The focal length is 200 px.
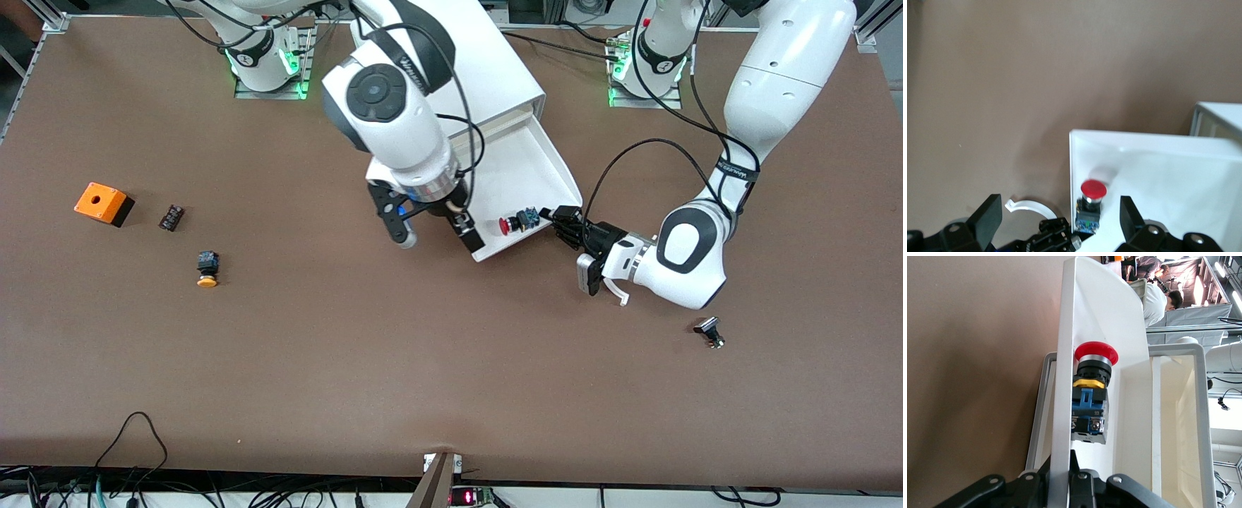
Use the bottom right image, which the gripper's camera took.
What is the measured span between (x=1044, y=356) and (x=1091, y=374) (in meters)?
0.252

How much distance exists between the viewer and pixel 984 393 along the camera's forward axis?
0.900ft

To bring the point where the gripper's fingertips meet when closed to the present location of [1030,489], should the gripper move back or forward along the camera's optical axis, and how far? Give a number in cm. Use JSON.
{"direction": "back", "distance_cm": 6.1}

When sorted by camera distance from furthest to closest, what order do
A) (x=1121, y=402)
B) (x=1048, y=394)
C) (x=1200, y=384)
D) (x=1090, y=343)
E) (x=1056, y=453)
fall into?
1. (x=1048, y=394)
2. (x=1121, y=402)
3. (x=1200, y=384)
4. (x=1090, y=343)
5. (x=1056, y=453)

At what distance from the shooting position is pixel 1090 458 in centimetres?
25.0

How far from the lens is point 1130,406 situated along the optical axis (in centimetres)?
35.5

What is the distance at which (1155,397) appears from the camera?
0.324 meters

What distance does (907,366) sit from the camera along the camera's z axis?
18.8 centimetres

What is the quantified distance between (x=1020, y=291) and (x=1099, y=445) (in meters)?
0.278

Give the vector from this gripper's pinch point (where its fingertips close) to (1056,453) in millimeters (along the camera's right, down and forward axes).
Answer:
(-2, -19, -36)

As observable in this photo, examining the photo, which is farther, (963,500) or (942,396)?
(942,396)

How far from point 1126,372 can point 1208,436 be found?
0.157 metres

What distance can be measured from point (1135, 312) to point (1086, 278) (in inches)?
3.35

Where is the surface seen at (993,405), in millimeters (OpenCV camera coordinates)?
(-118, 29, 290)

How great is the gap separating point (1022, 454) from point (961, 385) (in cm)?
17.3

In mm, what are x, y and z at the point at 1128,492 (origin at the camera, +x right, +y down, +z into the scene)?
(26, 53, 100)

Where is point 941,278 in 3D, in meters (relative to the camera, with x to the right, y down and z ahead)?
(-0.145, -0.113, 0.216)

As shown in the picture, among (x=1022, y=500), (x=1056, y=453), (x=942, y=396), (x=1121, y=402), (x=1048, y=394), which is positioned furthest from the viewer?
(x=1048, y=394)

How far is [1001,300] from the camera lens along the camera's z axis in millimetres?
300

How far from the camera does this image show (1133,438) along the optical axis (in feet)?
1.096

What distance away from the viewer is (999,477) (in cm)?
11.7

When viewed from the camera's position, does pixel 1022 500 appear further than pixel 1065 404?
No

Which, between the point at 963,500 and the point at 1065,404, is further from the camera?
the point at 1065,404

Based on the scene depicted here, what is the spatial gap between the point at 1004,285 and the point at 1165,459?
22.22 inches

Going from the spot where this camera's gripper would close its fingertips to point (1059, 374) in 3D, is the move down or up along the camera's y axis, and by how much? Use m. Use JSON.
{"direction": "up", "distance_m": 0.069}

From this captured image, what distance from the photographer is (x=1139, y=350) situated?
0.323 metres

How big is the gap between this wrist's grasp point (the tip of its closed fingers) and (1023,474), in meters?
0.049
